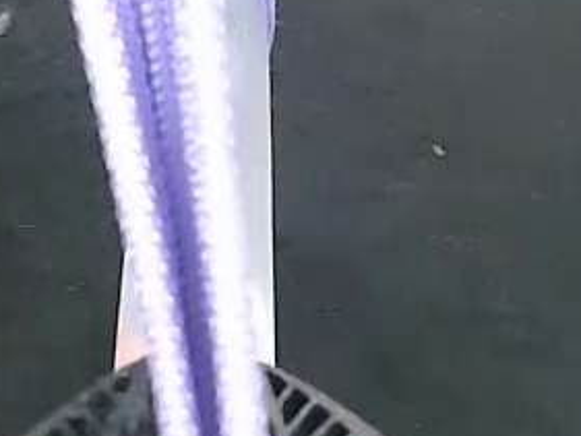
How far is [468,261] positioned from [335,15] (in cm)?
10.6

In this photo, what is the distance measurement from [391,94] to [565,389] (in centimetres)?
11.6

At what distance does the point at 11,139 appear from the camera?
0.28 m

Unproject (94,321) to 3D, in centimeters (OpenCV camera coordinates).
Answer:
(-5.5, 2.9, 25.8)

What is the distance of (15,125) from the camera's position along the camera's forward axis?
0.944 feet

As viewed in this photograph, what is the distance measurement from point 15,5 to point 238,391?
230mm

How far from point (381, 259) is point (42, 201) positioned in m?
0.10

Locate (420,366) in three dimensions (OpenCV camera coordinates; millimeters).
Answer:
(38, 44, 272)

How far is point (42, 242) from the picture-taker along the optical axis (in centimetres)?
26.8

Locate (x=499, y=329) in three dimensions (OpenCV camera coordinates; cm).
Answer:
(6.3, 3.4, 28.4)

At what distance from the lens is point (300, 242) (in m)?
0.29

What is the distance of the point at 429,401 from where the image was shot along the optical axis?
26.7 centimetres

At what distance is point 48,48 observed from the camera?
30.7 centimetres

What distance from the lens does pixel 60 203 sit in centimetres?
27.6

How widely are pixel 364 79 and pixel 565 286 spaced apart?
0.10 metres

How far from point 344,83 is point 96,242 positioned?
0.11 m

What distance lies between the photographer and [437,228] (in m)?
0.30

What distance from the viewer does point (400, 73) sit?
1.094 ft
